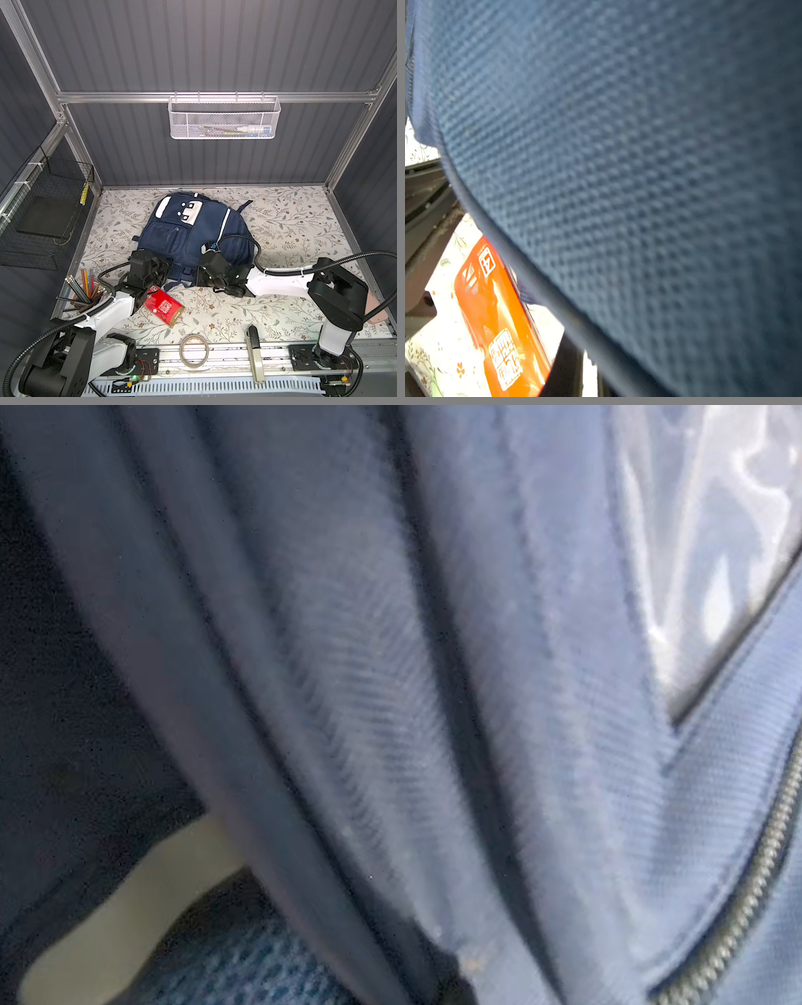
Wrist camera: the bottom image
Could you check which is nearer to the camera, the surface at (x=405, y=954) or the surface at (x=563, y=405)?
The surface at (x=563, y=405)

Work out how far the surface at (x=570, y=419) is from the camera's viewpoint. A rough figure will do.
60 mm

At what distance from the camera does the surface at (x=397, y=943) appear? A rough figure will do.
86 mm

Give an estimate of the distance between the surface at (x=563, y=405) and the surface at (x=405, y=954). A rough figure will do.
62 mm

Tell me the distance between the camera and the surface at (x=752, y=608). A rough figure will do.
116 mm

